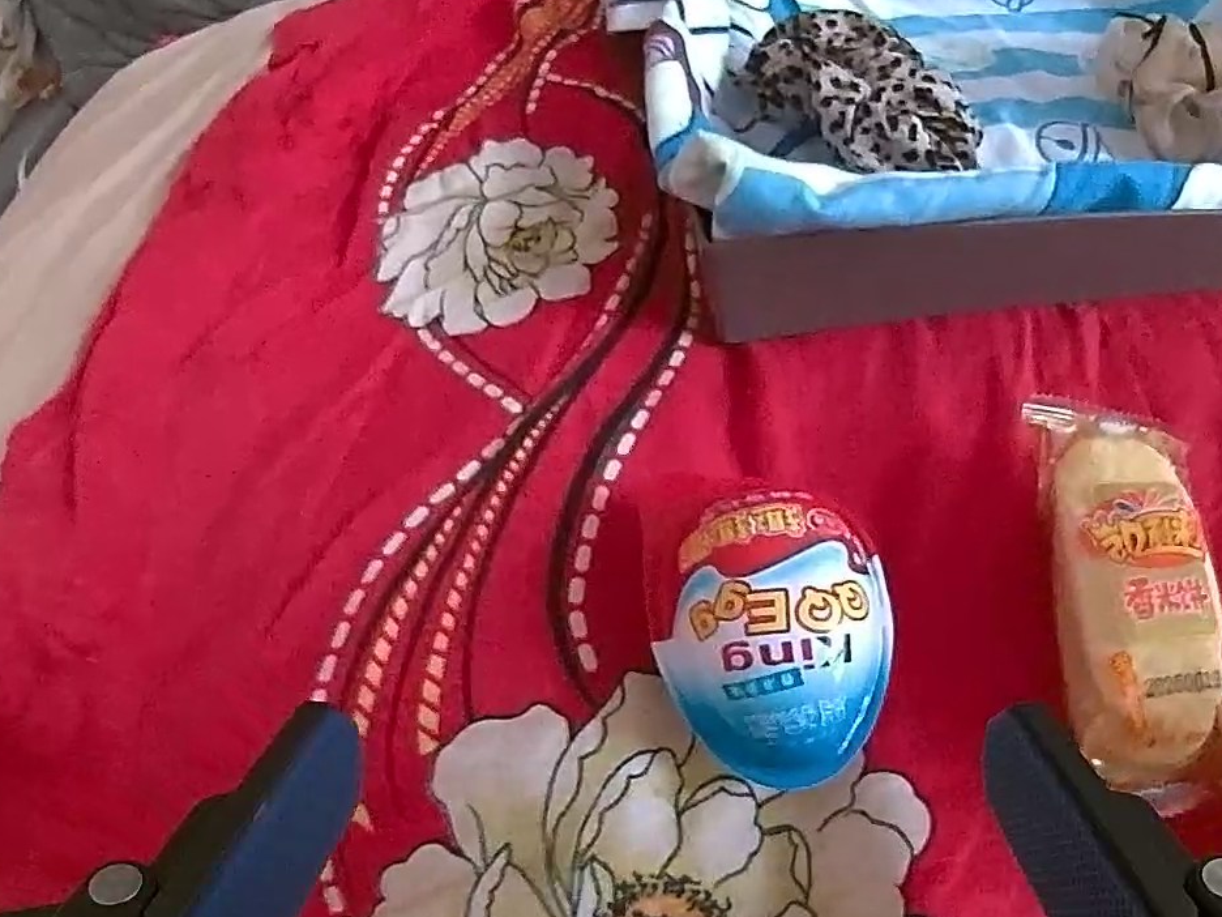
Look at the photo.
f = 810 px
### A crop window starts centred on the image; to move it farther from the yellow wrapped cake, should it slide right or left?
Left

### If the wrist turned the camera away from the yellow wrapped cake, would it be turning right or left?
Left

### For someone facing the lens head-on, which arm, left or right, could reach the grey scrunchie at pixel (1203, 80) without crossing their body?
Left

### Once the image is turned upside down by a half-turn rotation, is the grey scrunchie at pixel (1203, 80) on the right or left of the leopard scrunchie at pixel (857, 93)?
Left

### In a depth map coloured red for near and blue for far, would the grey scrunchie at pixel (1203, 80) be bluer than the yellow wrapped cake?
Yes

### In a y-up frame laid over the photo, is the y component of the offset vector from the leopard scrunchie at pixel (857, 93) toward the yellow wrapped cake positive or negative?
Negative

